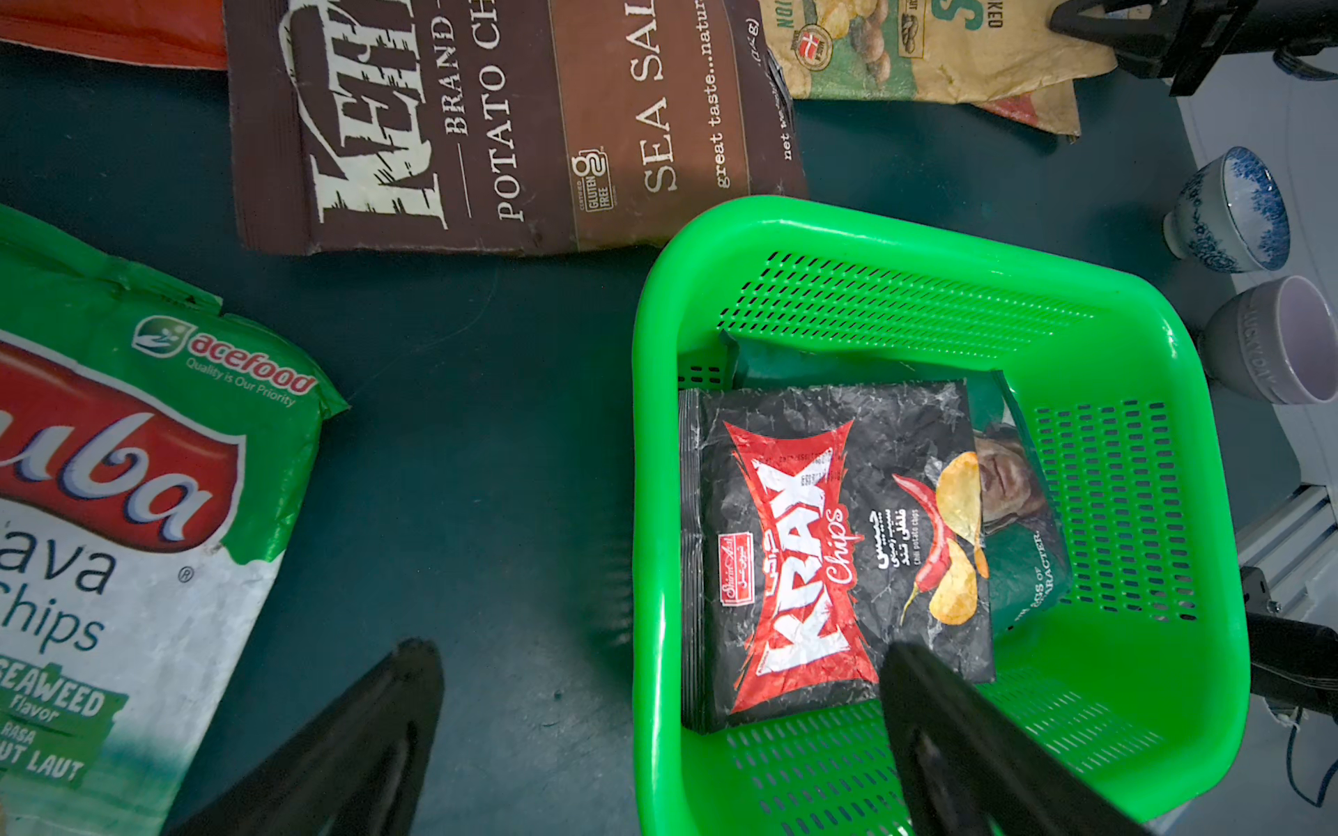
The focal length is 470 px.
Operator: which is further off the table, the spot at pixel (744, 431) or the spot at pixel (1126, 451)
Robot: The spot at pixel (1126, 451).
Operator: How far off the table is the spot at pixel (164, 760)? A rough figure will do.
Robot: 0.02 meters.
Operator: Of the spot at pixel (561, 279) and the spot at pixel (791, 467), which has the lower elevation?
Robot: The spot at pixel (561, 279).
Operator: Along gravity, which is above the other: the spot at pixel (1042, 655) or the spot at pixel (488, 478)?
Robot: The spot at pixel (1042, 655).
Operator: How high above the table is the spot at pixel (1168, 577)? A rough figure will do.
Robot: 0.07 meters.
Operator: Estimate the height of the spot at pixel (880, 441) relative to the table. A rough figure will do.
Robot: 0.05 meters.
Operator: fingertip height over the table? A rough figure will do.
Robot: 0.16 meters.
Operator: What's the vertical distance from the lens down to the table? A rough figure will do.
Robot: 0.25 meters.
